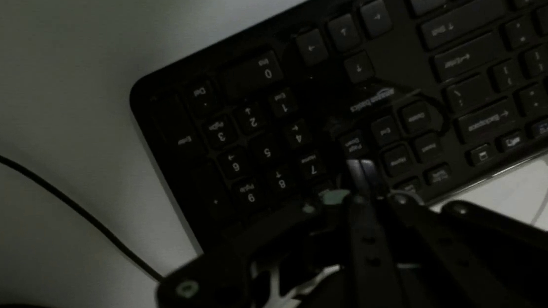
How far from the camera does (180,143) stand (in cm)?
20.0

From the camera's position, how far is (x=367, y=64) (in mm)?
192

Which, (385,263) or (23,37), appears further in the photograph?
(23,37)

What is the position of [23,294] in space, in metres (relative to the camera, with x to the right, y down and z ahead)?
(-0.157, 0.088, 0.236)

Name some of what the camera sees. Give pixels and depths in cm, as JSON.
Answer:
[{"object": "Home key", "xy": [397, 161], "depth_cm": 20.1}]

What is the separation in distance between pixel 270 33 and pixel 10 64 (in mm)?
143

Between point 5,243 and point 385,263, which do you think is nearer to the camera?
point 385,263

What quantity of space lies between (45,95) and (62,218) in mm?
74

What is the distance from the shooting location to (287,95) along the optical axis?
0.195 metres

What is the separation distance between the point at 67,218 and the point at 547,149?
0.288 m

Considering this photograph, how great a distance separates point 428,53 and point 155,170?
0.170 meters

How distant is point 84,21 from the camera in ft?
0.651

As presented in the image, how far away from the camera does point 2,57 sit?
20.2cm

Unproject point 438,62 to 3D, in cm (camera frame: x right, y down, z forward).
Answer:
(9.0, -5.0, 19.3)

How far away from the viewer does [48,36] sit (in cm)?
20.0

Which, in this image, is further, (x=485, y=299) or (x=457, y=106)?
(x=457, y=106)

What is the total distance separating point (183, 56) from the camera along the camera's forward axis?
204mm

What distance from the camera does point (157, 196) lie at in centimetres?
22.2
